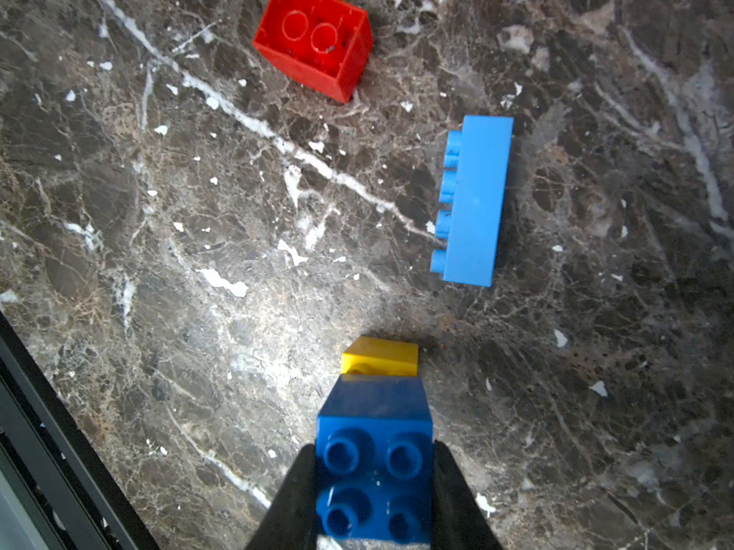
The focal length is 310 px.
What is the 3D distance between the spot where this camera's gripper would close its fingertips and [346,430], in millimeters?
20

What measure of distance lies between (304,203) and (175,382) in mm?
128

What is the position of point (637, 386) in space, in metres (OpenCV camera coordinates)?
(0.128, 0.049, 0.144)

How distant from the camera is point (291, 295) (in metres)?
0.173

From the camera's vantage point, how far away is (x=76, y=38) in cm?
19.6

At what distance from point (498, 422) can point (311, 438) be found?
101mm

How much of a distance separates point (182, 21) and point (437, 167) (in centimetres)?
16.9

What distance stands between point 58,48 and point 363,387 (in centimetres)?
27.4

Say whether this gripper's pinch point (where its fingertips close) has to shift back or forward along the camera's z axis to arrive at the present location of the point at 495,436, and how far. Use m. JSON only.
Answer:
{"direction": "forward", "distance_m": 0.061}

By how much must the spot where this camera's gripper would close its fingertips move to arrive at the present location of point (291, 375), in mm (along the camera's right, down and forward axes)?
(-44, 0, 79)

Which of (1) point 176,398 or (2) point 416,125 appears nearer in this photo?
(2) point 416,125

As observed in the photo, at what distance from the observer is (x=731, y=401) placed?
0.452ft

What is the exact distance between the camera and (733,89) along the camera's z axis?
0.451 ft

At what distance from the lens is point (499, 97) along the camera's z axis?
0.505 feet

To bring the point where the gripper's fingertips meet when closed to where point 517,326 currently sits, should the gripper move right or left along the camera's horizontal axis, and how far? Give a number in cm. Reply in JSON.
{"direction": "right", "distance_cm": 7.4}

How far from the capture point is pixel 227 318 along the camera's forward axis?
7.07 inches

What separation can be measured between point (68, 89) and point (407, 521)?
0.286 metres

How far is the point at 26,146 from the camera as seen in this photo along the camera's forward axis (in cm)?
20.3

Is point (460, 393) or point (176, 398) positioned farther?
point (176, 398)

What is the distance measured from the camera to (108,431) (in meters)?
0.194

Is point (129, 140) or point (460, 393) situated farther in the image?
point (129, 140)

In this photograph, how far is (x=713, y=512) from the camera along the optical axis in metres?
0.139

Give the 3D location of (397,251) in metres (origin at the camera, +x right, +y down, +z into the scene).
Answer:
(0.016, -0.011, 0.163)

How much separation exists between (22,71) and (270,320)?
0.225 m

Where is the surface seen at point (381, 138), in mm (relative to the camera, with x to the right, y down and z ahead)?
(8, -67, 164)
